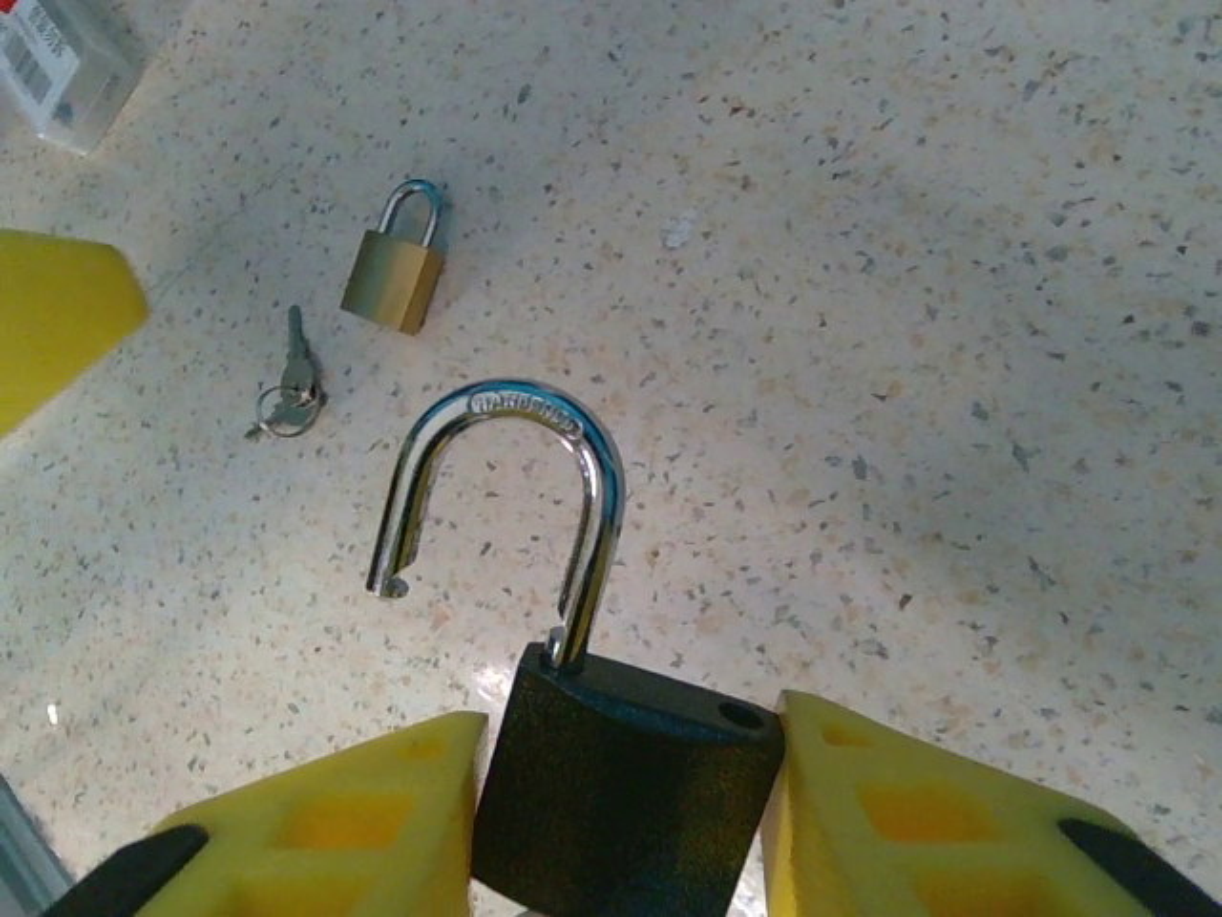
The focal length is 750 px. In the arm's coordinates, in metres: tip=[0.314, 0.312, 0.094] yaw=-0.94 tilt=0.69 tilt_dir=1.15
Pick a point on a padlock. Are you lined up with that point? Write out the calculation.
Padlock: pixel (392, 277)
Spot straight below the gripper: (624, 743)
Error right in the image ~ -0.096 m
Error up in the image ~ 0.101 m
Image right, in the arm's axes = (cos(yaw), sin(yaw)) = (cos(-0.94), sin(-0.94)) = (0.590, -0.808)
Image up, in the arm's axes = (-sin(yaw), cos(yaw)) = (0.808, 0.590)
Move = error right * image right + error up * image up = -0.096 * (0.590, -0.808) + 0.101 * (0.808, 0.590) = (0.025, 0.137) m
New position = tip + move = (0.314, 0.312) + (0.025, 0.137) = (0.339, 0.449) m
Distance to move = sqrt(0.025**2 + 0.137**2) = 0.139 m
Lined up (within 0.02 m)? 0.139 >= 0.02, so no
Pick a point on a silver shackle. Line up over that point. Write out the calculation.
Silver shackle: pixel (489, 400)
Spot straight below the gripper: (624, 743)
Error right in the image ~ -0.007 m
Error up in the image ~ 0.041 m
Image right, in the arm's axes = (cos(yaw), sin(yaw)) = (cos(-0.94), sin(-0.94)) = (0.590, -0.808)
Image up, in the arm's axes = (-sin(yaw), cos(yaw)) = (0.808, 0.590)
Move = error right * image right + error up * image up = -0.007 * (0.590, -0.808) + 0.041 * (0.808, 0.590) = (0.029, 0.030) m
New position = tip + move = (0.314, 0.312) + (0.029, 0.030) = (0.343, 0.342) m
Distance to move = sqrt(0.029**2 + 0.030**2) = 0.042 m
Lined up already (within 0.02 m)? 0.042 >= 0.02, so no
